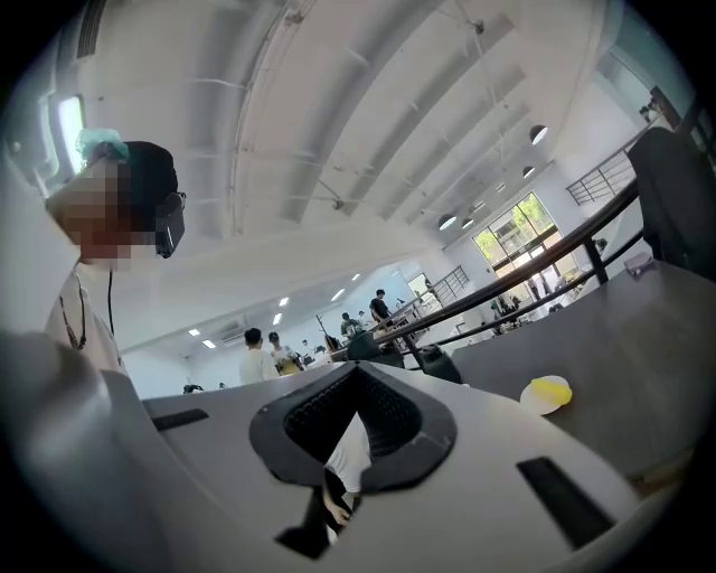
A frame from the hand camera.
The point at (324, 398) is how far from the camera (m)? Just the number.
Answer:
0.080
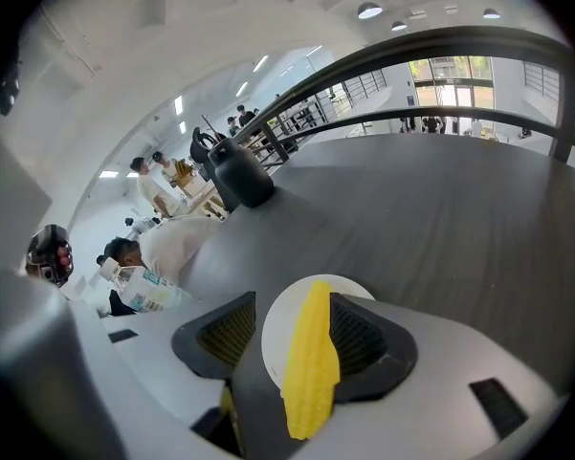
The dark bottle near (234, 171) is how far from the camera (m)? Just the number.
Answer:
0.369
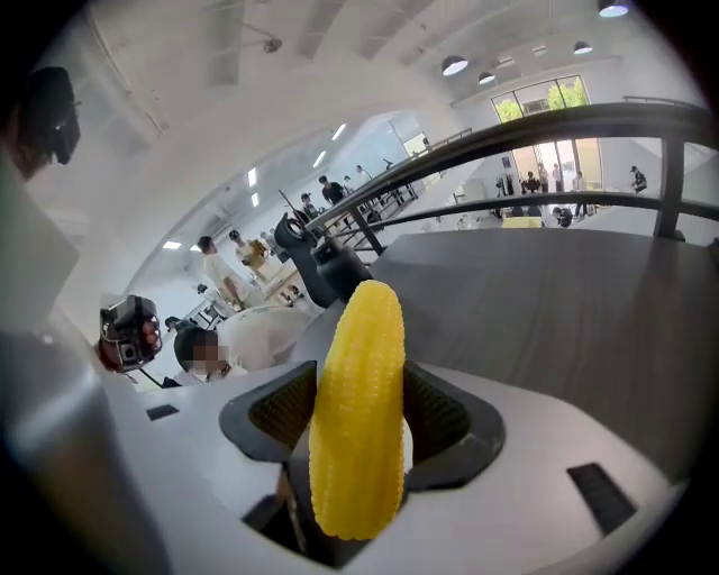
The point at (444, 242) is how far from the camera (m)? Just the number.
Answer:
0.481
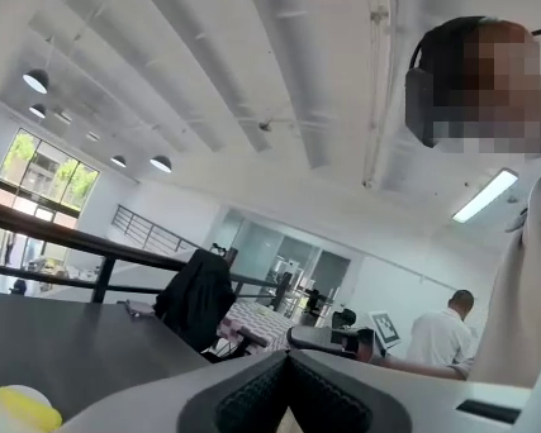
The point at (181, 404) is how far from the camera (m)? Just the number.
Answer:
0.046
